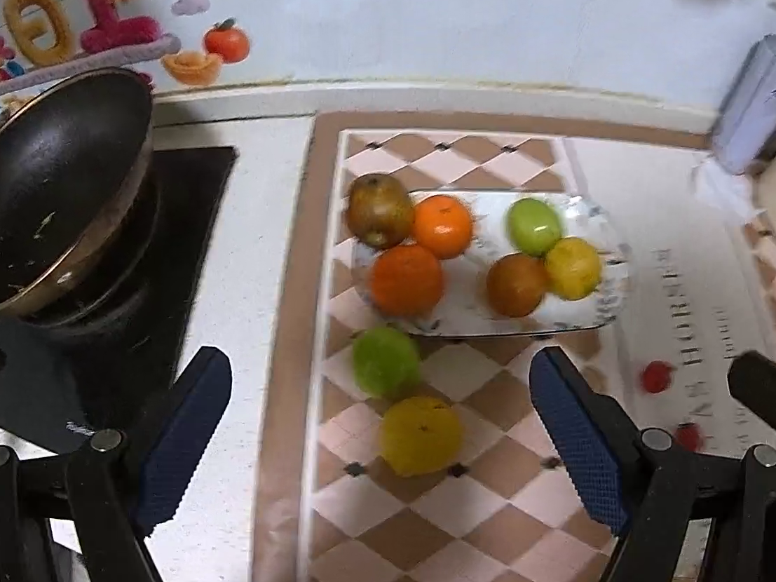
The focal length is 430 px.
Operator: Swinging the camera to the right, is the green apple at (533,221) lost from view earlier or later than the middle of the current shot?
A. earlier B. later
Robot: B. later
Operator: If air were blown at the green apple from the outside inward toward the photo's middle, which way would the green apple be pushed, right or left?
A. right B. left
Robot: B. left
